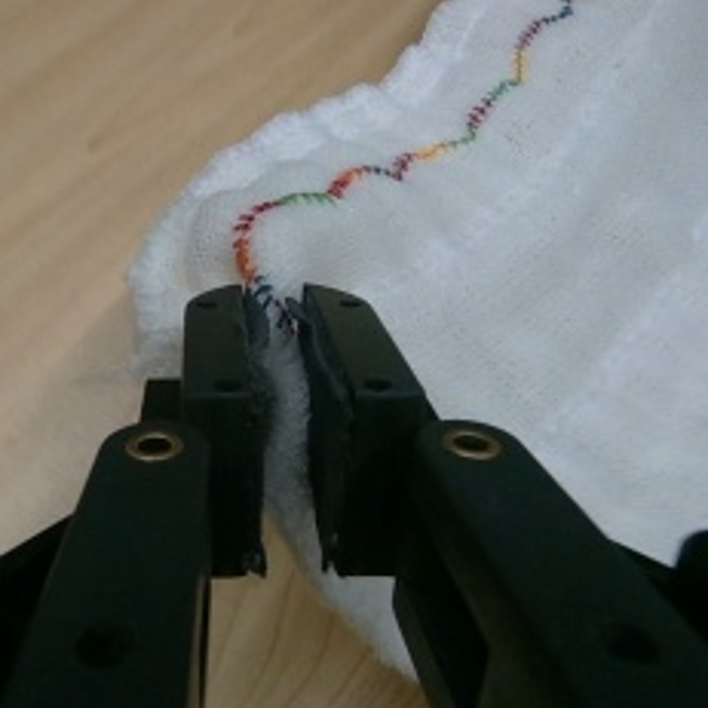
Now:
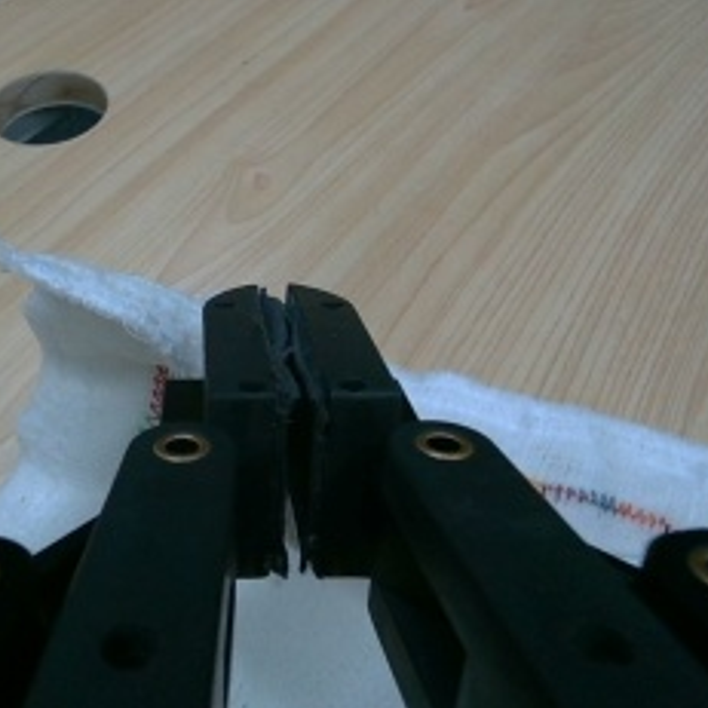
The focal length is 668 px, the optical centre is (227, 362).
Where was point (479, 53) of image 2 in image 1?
out of view
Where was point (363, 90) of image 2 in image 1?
out of view
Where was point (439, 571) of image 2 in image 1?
on the gripper
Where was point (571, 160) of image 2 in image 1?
out of view
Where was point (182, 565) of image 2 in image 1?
on the gripper
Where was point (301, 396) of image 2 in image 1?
on the gripper
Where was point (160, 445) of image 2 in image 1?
on the gripper
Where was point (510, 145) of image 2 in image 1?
out of view
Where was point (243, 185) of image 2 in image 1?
out of view
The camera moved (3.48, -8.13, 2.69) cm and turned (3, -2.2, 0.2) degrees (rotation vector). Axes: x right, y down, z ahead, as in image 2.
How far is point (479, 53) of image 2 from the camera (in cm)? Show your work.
Same point in image 1: out of view, so can't triangulate
Depth ~ 29.3 cm
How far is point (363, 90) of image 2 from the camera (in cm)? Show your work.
Same point in image 1: out of view, so can't triangulate
Depth ~ 27.9 cm
